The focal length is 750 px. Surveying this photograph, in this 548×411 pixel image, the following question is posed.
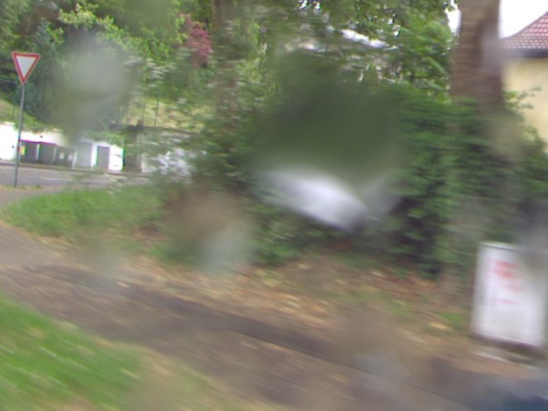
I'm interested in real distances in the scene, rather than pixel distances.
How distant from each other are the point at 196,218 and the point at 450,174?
201 inches

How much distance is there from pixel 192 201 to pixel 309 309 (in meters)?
4.79

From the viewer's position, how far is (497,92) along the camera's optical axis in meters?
7.96

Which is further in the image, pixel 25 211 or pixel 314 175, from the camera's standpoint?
pixel 25 211

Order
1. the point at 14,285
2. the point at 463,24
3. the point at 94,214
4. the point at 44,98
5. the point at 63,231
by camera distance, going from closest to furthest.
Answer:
the point at 14,285 < the point at 463,24 < the point at 63,231 < the point at 94,214 < the point at 44,98

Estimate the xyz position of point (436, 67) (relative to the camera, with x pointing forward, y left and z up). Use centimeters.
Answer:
(1738, -379, 314)

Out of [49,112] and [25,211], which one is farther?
[49,112]

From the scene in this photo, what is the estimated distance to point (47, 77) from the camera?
3950cm

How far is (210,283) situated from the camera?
9272 millimetres

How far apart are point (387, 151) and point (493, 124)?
1.59 m

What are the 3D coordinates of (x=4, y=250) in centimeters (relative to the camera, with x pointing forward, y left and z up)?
(1007, 314, -52)

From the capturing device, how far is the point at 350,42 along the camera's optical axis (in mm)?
11341

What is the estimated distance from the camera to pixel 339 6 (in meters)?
9.41

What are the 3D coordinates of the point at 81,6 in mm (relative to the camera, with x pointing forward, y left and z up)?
(58071, 13205, 13676)

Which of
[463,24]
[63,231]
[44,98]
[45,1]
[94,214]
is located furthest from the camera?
[45,1]

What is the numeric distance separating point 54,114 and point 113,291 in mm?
33502

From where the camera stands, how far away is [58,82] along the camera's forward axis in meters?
39.8

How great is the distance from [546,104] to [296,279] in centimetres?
2288

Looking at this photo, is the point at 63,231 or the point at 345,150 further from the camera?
the point at 63,231

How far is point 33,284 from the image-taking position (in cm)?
806

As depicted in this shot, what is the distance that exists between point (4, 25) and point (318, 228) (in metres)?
42.2

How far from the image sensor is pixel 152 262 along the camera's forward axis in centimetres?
1032

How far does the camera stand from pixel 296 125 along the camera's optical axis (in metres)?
10.4
